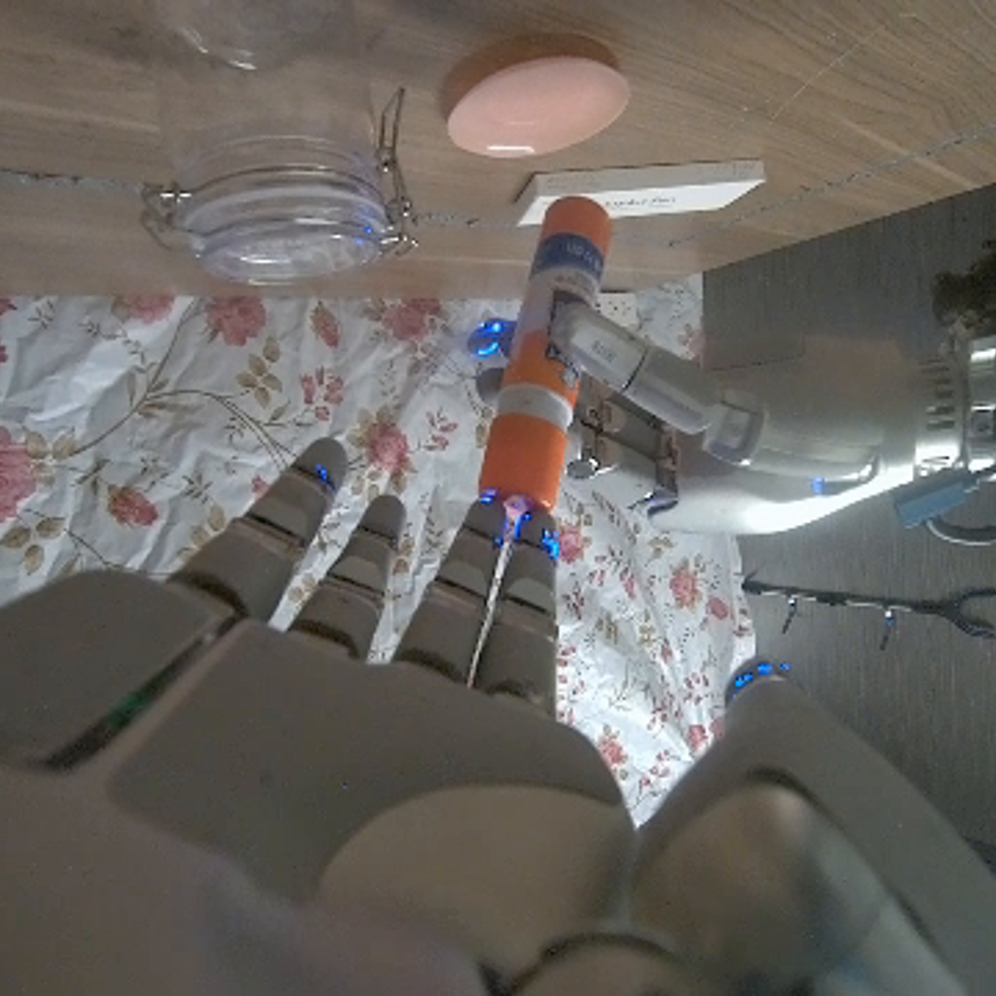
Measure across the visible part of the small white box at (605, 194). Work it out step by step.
Physical size: about 19.8 cm
Edges: (518, 201), (761, 182)
Apparent size = sqrt((761 - 518)^2 + (201 - 182)^2) = 244 px
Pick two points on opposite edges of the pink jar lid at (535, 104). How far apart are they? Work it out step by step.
Physical size: about 9.4 cm
Edges: (449, 118), (627, 91)
Apparent size = sqrt((627 - 449)^2 + (118 - 91)^2) = 180 px
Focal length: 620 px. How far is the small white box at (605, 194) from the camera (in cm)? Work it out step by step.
Depth = focal length * physical size / apparent size = 620 * 19.8 / 244 = 50.3 cm
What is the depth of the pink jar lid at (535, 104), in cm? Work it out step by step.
Depth = focal length * physical size / apparent size = 620 * 9.4 / 180 = 32.4 cm
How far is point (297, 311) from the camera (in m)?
0.697
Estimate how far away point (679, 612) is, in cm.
111.1
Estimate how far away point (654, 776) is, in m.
1.086
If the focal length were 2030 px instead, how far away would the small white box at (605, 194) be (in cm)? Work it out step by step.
Depth = focal length * physical size / apparent size = 2030 * 19.8 / 244 = 164.7 cm
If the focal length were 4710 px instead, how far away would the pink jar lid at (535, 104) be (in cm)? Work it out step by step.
Depth = focal length * physical size / apparent size = 4710 * 9.4 / 180 = 246.0 cm
